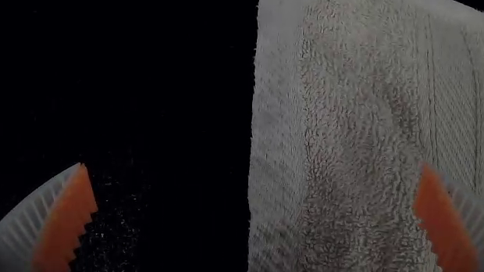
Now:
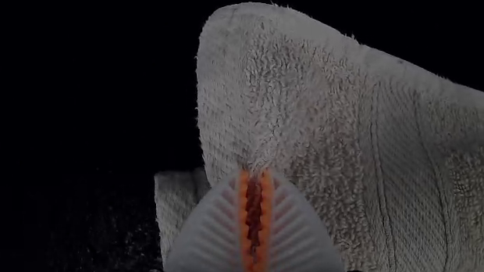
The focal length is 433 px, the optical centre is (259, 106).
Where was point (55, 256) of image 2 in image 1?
out of view
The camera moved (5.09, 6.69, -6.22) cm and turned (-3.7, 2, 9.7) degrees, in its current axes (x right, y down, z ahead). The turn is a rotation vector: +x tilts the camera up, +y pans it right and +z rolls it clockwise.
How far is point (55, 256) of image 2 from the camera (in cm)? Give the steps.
In image 1: out of view, so can't triangulate
Depth by eye ≈ 17.9 cm
